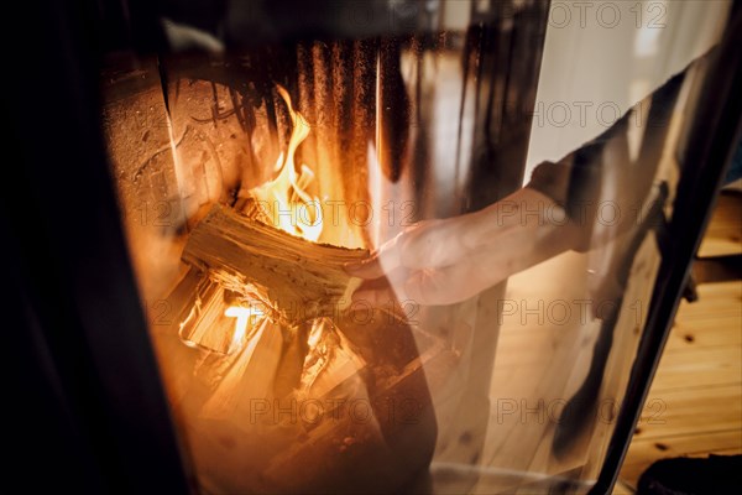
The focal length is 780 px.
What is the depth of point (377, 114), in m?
0.885
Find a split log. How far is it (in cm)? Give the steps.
Pixel: (273, 266)
Edge pixels: (189, 236), (350, 293)
Size in the image = √((350 − 189)² + (293 − 236)²) = 171 px
True size ≈ 19.0 cm
Distance = focal length × true size ÷ size in the image = 780 × 19.0 ÷ 171 = 86.7 cm
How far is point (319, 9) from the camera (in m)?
0.727
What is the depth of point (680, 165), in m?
0.784
